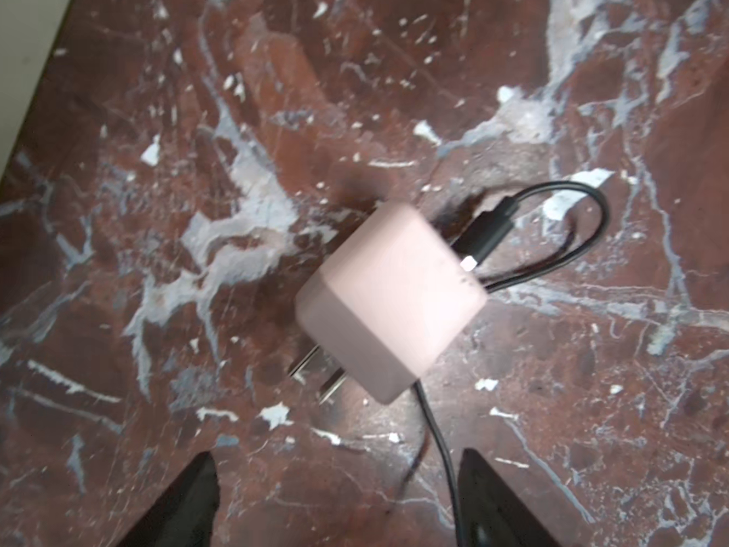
1. Depth estimate for the surface at (x=272, y=262), please. Give it in mm. Just the number.
125
2. distance from camera to the surface at (x=577, y=47)? Give it in mm. Just the number.
129
3. Let me know the depth of the surface at (x=664, y=437). Give it in mm. Just the number.
170
